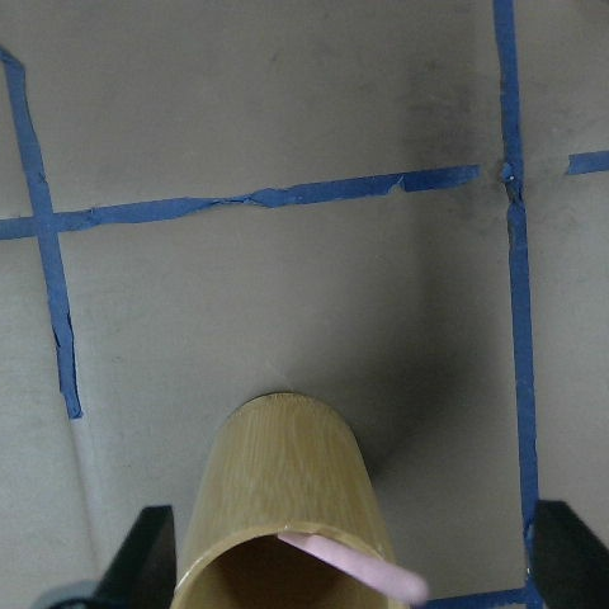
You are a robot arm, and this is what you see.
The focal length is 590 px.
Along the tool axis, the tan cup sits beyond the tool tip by 0.062 m.
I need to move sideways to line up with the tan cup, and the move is 0.020 m to the left.
